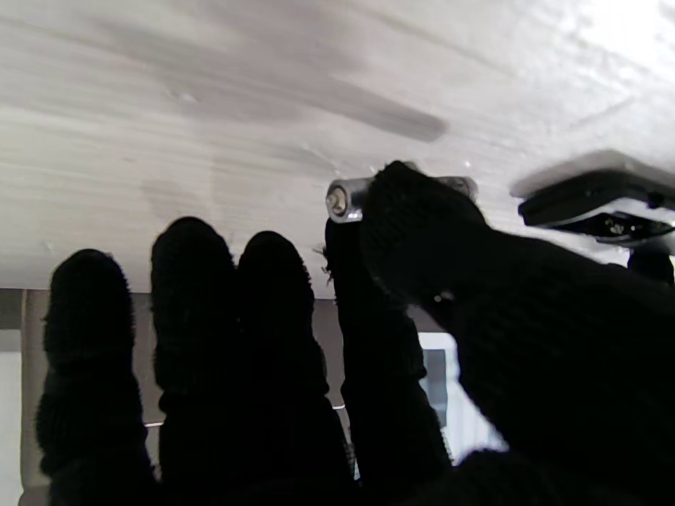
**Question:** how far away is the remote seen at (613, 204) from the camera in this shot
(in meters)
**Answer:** roughly 0.135 meters

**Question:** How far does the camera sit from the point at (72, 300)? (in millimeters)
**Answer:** roughly 84 millimeters

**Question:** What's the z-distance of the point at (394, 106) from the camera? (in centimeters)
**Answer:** roughly 9.0 centimeters

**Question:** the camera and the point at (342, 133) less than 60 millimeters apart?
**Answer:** nope

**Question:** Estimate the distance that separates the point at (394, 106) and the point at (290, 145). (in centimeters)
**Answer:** roughly 3.0 centimeters

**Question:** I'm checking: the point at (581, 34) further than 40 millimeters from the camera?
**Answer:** yep

